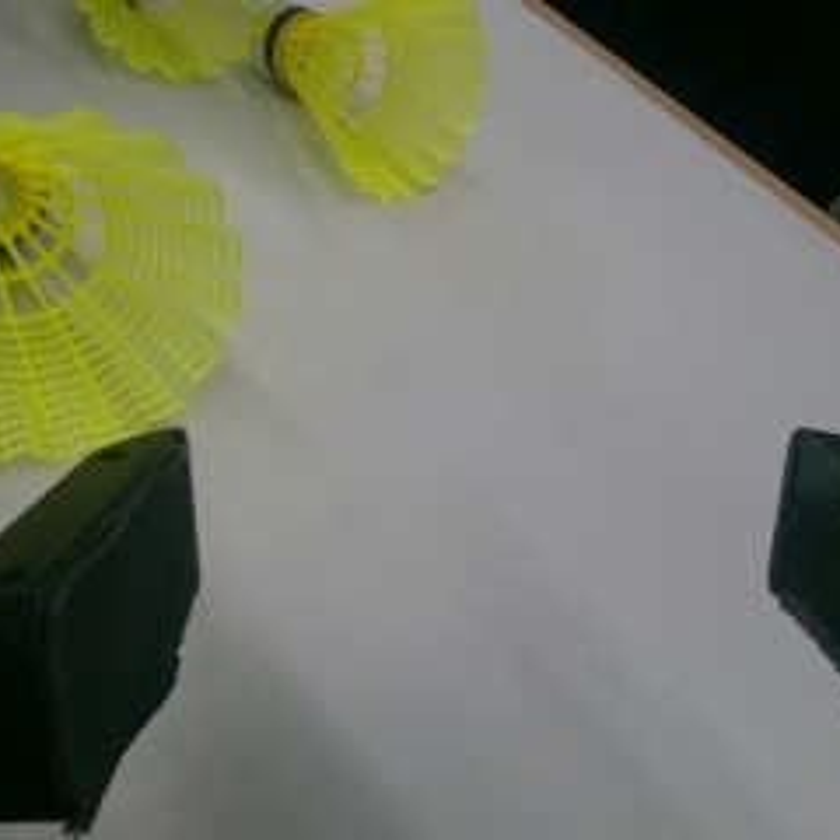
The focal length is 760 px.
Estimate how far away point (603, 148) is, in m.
0.347
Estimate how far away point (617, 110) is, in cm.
39.0
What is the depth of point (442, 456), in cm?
18.3
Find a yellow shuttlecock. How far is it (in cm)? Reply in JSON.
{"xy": [33, 306], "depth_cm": 16.2}
